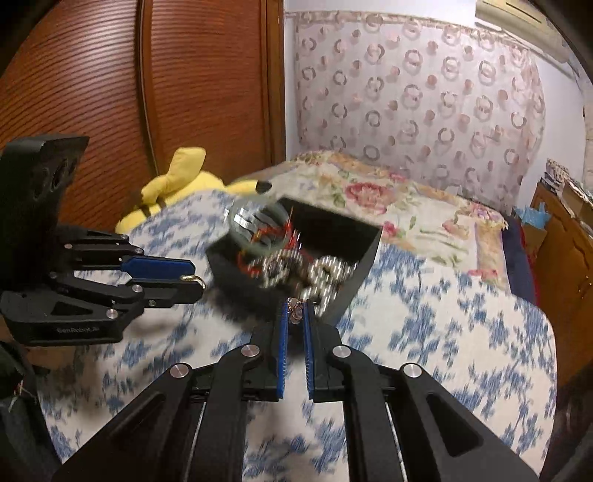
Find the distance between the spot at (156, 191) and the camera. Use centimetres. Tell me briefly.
Maybe 55.5 centimeters.
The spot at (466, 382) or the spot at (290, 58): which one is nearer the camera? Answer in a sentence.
The closer one is the spot at (466, 382).
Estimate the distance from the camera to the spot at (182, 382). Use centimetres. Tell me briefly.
Around 6.0 centimeters.
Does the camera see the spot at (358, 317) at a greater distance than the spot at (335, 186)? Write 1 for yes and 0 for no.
0
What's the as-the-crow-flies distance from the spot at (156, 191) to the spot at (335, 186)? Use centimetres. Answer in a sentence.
I get 81.1 centimeters.
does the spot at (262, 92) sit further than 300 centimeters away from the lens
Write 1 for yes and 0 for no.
0
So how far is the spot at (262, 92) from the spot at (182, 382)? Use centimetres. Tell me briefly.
About 137.4 centimeters apart.
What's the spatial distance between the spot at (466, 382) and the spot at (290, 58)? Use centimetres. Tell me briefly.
About 248.5 centimeters apart.
